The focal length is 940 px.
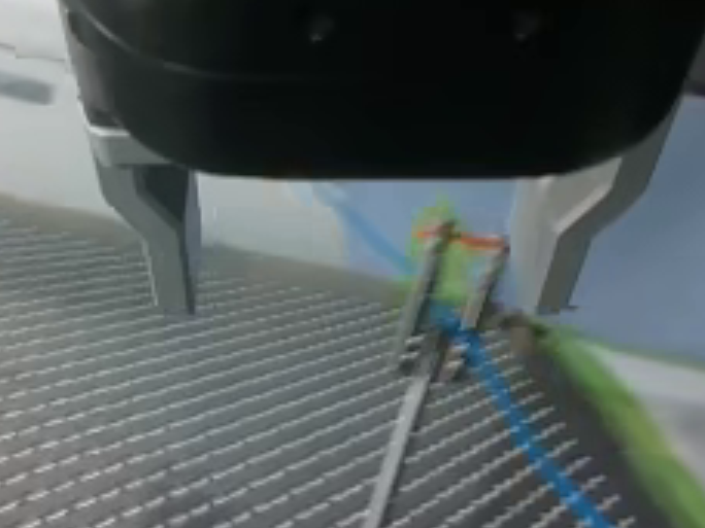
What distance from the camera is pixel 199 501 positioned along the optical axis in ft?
1.385

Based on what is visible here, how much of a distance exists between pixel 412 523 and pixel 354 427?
0.275 ft

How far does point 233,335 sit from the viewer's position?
59.8 cm

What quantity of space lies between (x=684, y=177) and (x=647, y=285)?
20.6 cm

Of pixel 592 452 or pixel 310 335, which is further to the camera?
pixel 310 335

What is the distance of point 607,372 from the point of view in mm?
745

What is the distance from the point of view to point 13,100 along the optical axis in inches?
43.95

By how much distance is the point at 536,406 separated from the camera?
25.08 inches

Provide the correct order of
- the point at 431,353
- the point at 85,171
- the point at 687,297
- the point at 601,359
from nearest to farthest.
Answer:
the point at 431,353 → the point at 601,359 → the point at 687,297 → the point at 85,171

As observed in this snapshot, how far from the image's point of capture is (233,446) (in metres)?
0.475

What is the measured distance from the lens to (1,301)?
1.784ft

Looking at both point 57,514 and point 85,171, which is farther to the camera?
point 85,171

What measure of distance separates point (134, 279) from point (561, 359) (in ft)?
1.088

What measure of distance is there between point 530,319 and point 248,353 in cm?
31.4

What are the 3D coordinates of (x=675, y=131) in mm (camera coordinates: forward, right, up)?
(1223, 407, 168)

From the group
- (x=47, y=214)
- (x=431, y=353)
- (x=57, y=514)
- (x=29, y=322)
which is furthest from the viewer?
(x=47, y=214)

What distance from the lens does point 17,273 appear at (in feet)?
1.922

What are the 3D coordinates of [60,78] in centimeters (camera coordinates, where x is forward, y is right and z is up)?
(111.7, -35.4, 22.5)

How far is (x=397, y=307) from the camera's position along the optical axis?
0.739m

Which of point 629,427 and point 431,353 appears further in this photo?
point 629,427

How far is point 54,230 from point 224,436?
10.64 inches

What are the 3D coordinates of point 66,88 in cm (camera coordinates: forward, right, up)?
(112.2, -34.8, 21.5)

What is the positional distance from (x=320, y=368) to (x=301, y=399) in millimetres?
49
